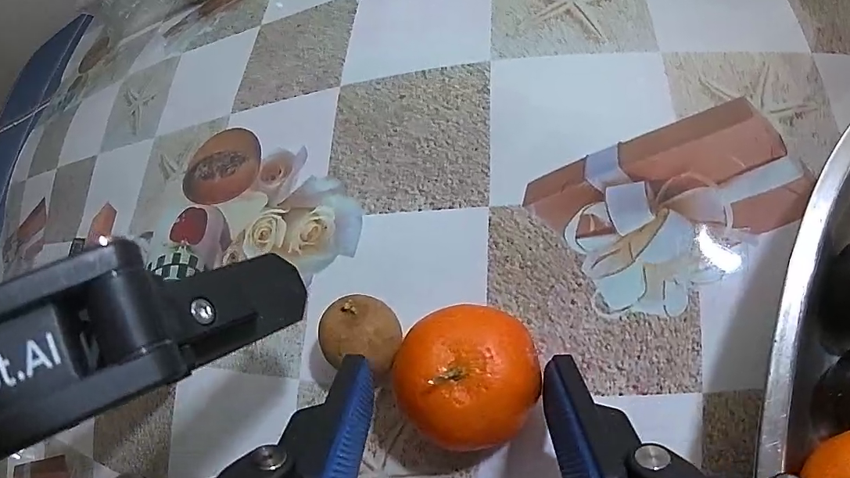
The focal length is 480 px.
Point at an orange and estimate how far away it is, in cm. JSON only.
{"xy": [466, 376], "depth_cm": 11.2}
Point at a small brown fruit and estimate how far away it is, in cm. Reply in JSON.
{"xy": [359, 333], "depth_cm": 13.5}
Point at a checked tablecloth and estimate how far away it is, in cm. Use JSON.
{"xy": [425, 44], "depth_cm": 19.1}
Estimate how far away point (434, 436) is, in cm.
11.6
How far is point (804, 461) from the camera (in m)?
0.094
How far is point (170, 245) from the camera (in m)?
0.203
